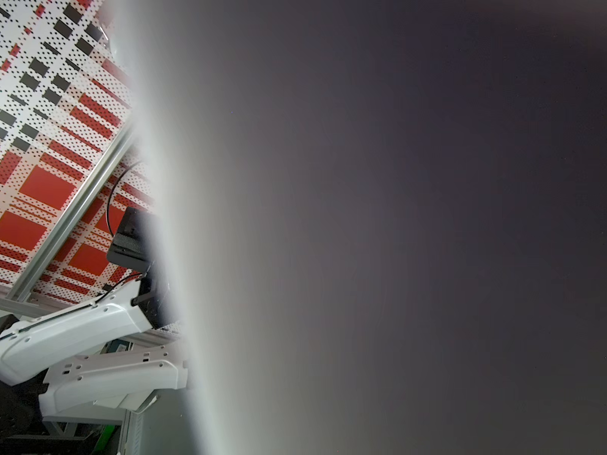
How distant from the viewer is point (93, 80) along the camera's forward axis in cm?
49.0

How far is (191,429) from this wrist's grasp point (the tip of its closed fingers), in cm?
68.4

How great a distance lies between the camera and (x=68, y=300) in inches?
25.58

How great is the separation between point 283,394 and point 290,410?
0.015 meters

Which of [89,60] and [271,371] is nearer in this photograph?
[271,371]

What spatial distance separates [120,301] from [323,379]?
395mm

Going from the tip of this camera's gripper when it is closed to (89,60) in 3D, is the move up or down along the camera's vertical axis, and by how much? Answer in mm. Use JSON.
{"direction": "up", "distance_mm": 348}

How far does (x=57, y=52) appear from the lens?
1.487 ft

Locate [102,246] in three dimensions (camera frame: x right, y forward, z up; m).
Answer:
(-0.503, 0.629, -0.043)

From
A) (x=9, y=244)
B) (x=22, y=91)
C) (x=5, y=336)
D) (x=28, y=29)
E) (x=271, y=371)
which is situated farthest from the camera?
(x=9, y=244)

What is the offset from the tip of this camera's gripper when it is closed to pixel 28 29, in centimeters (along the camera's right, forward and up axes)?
(-47.7, 33.2, 36.9)

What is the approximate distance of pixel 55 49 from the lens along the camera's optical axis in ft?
1.480

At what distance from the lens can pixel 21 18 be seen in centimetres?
41.9

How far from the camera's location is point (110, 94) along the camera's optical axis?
509mm

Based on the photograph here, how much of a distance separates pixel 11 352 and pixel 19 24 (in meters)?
0.495

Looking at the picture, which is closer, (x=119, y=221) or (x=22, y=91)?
(x=22, y=91)

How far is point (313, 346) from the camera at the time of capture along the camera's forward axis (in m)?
0.067

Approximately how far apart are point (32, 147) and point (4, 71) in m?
0.123

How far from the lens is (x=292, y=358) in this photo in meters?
0.072

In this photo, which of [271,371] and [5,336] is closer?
[271,371]

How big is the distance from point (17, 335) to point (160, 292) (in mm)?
180

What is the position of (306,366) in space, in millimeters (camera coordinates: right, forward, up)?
(1, 67, -34)

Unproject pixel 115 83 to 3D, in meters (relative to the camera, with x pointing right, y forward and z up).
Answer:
(-0.383, 0.505, 0.273)

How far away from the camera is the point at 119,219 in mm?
620

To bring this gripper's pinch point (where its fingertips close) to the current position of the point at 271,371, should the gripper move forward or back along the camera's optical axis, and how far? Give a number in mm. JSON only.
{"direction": "back", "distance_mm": 17}

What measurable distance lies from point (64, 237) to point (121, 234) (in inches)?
16.00

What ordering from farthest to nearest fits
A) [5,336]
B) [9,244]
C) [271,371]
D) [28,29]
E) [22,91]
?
[9,244] > [22,91] > [28,29] > [5,336] > [271,371]
